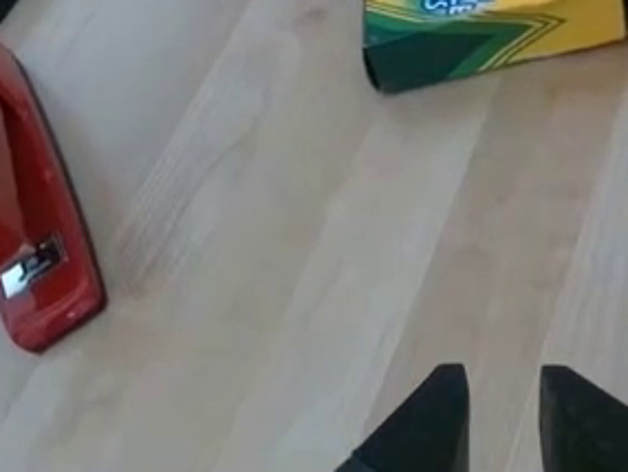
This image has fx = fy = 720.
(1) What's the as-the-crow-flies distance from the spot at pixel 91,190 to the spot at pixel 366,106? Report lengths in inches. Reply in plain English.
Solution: A string stretched from the spot at pixel 91,190 to the spot at pixel 366,106 would measure 5.0 in.
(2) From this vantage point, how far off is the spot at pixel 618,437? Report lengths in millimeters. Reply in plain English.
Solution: The spot at pixel 618,437 appears at a camera distance of 74 mm.
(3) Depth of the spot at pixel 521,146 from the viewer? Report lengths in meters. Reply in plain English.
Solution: The spot at pixel 521,146 appears at a camera distance of 0.254 m.
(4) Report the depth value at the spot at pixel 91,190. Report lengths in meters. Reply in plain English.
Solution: Along the camera's viewing axis, the spot at pixel 91,190 is 0.333 m out.
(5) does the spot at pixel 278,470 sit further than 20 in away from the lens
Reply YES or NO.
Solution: NO.
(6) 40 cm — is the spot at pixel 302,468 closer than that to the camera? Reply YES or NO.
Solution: YES.
